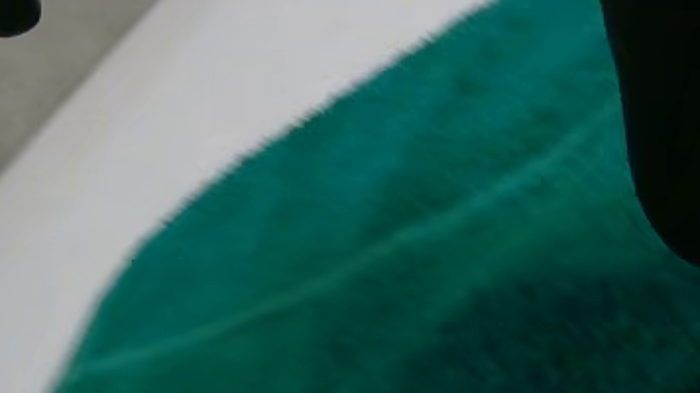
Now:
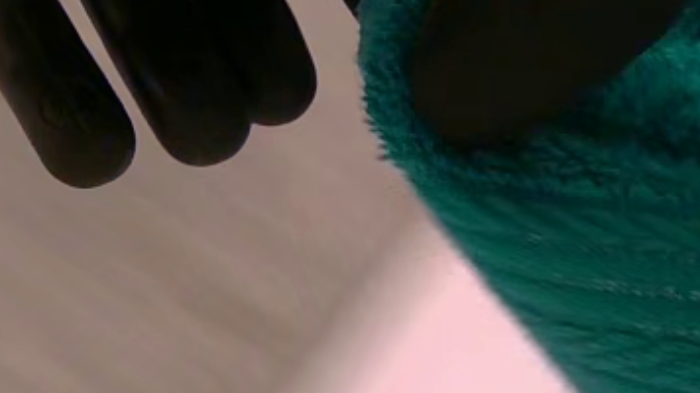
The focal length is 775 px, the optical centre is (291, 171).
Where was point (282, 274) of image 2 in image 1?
out of view
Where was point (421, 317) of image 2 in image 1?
out of view
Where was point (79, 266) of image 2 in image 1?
out of view
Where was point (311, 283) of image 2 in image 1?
out of view
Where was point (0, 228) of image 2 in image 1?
out of view
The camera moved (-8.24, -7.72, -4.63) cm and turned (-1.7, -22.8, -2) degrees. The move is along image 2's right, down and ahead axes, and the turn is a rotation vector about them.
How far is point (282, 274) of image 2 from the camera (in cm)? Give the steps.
Match in image 1: out of view, so can't triangulate
Estimated depth ≈ 64.6 cm
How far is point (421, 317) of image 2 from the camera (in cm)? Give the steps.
Match in image 1: out of view, so can't triangulate
Estimated depth ≈ 55.6 cm
